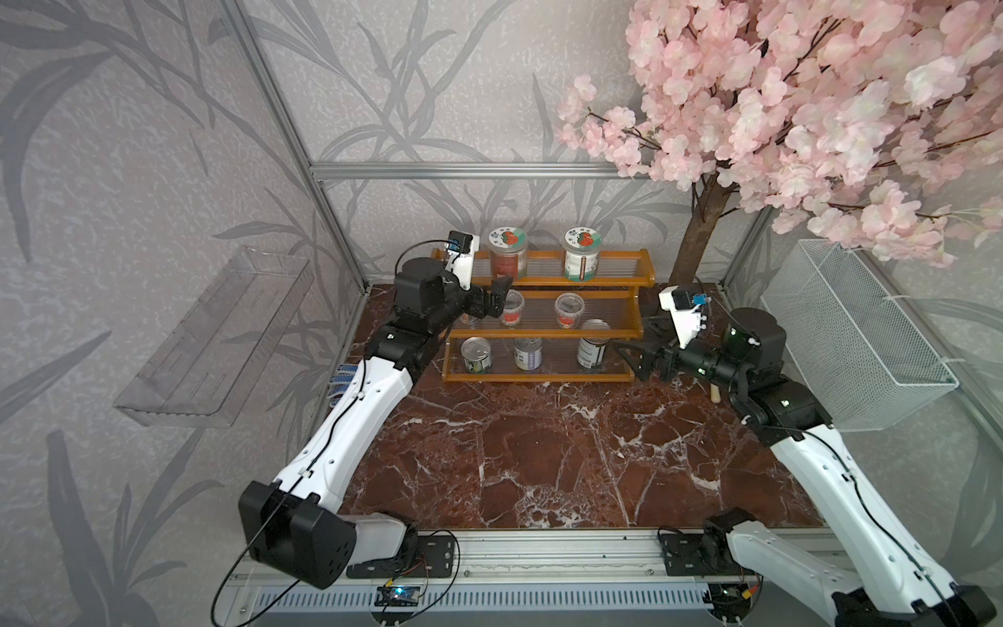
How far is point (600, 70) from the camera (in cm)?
81.9
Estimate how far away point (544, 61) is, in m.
0.806
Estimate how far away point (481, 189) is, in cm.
102.9
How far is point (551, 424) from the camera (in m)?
0.930
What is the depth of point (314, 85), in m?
0.831
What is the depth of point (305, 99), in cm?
84.6
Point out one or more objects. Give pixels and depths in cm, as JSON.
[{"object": "circuit board", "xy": [734, 598], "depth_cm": 73.8}, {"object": "artificial cherry blossom tree", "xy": [879, 125], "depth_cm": 59.8}, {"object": "green circuit board", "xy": [389, 595], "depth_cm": 71.1}, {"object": "green corn seed can", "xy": [475, 350], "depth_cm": 97.4}, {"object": "white mesh wire basket", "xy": [863, 353], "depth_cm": 63.0}, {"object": "purple flower seed can", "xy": [528, 351], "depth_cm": 95.7}]
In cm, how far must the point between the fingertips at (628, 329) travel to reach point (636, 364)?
7.7
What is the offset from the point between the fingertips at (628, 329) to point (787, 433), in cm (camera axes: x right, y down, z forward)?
13.5, 11.5, -21.3
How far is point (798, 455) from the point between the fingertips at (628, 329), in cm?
29.7
